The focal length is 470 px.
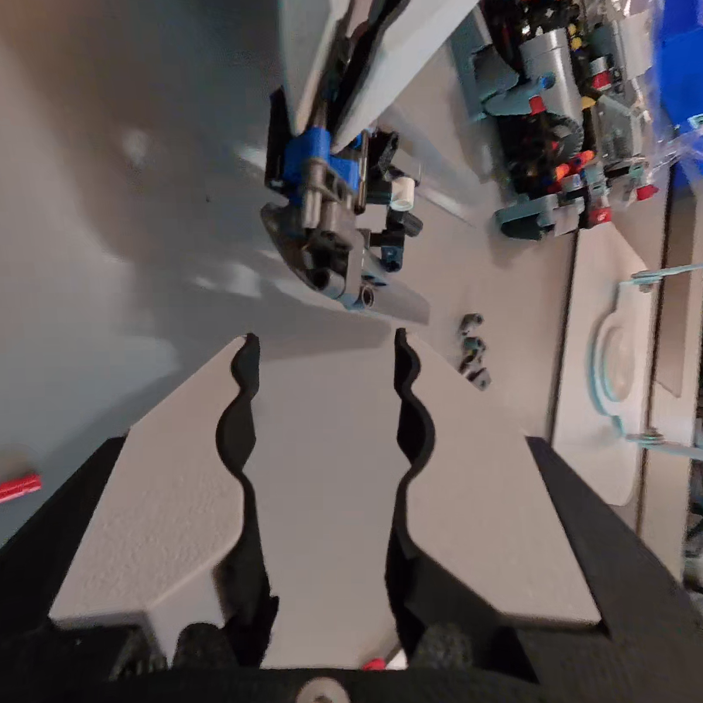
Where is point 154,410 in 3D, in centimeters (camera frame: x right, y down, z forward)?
(-4.1, 1.3, 9.6)

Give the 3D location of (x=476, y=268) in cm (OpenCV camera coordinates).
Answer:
(7.1, -4.6, 28.2)

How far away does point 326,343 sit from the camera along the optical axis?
0.662 ft

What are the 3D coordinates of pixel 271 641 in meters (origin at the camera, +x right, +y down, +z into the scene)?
(-0.032, 0.115, 0.176)

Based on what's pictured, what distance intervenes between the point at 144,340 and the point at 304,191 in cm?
7.2

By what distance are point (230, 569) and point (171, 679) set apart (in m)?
0.019

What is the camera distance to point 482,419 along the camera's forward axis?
98 millimetres

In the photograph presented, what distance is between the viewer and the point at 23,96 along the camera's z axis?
13.0cm

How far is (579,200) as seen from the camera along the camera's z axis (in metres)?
0.301

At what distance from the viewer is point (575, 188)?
299 millimetres

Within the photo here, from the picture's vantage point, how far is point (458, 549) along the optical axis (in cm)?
7.0

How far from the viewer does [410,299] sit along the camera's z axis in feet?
0.721

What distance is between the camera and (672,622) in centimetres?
6.2

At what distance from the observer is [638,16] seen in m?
0.386
